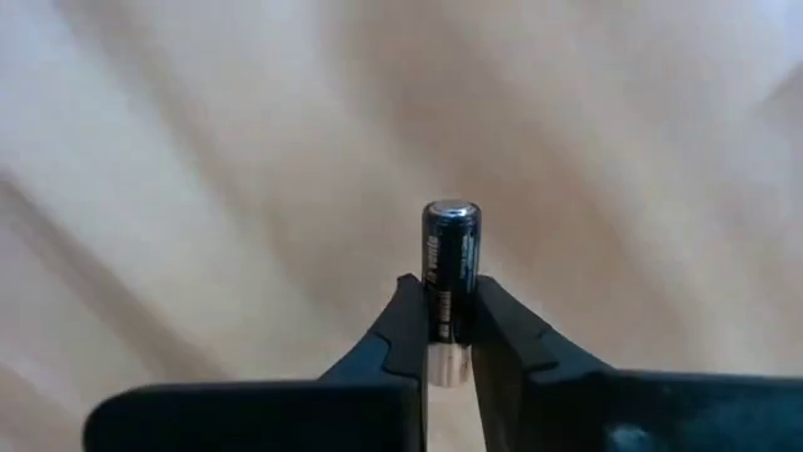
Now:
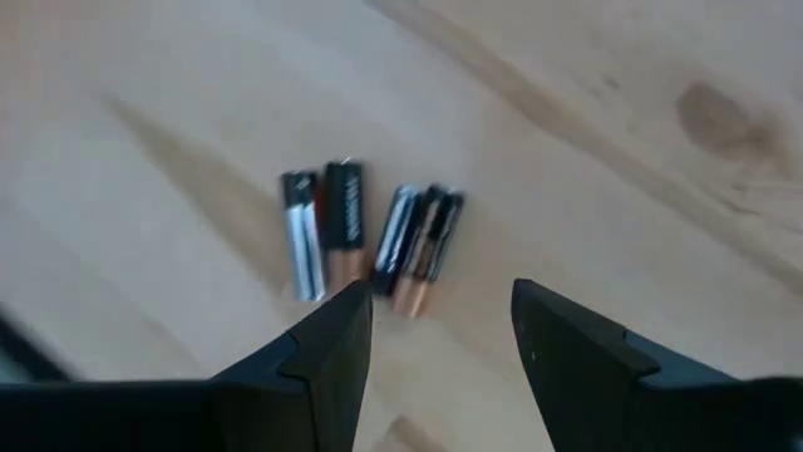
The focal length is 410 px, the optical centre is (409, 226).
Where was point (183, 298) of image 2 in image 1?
out of view
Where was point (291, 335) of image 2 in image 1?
on the gripper
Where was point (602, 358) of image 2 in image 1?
on the gripper
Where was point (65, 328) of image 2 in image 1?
out of view
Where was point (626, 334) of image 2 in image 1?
on the gripper
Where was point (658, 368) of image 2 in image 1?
on the gripper
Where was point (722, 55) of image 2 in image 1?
out of view
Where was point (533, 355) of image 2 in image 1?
on the gripper
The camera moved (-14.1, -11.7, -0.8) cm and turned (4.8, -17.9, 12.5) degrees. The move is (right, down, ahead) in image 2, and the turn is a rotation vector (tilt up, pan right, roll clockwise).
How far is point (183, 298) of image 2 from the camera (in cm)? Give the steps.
In image 1: out of view, so can't triangulate
Depth by eye ≈ 17.9 cm
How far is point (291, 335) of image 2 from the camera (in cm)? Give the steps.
In image 1: it moves with the camera, so can't triangulate
Depth by eye ≈ 7.2 cm
